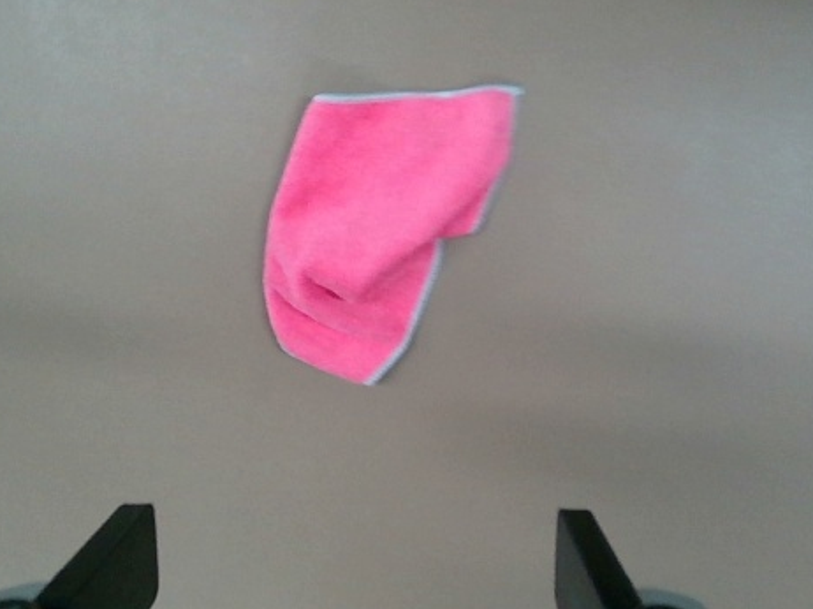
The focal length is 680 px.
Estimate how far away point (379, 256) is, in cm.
49.2
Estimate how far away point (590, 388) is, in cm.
53.5
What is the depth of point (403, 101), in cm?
50.0
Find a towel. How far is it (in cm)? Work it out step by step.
Pixel: (393, 175)
Edge pixels: (314, 365), (424, 92)
Size in the image = sqrt((424 - 314)**2 + (365 - 92)**2) = 294 px
Physical size ~ 22.2 cm
Depth = focal length * physical size / size in the image = 680 * 22.2 / 294 = 51.3 cm
